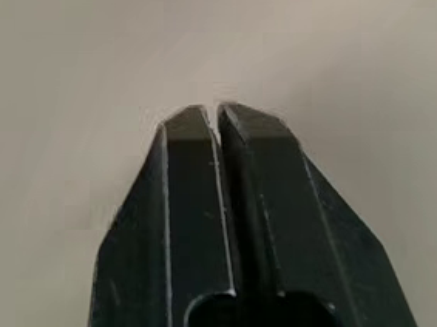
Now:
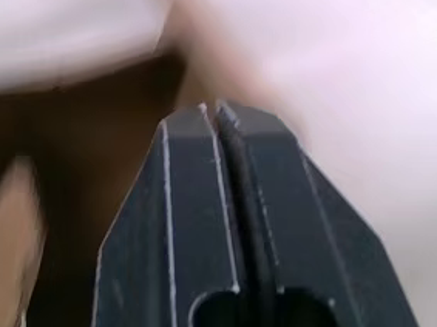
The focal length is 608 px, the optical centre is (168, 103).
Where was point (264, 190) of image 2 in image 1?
on the gripper
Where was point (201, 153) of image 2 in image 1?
on the gripper
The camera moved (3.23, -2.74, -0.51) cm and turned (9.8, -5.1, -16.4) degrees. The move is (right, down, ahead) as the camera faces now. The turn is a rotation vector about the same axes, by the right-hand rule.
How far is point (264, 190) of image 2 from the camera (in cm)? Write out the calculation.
Match in image 1: it moves with the camera, so can't triangulate
Depth by eye ≈ 6.9 cm
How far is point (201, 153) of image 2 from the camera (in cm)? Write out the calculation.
Match in image 1: it moves with the camera, so can't triangulate
Depth by eye ≈ 7.4 cm
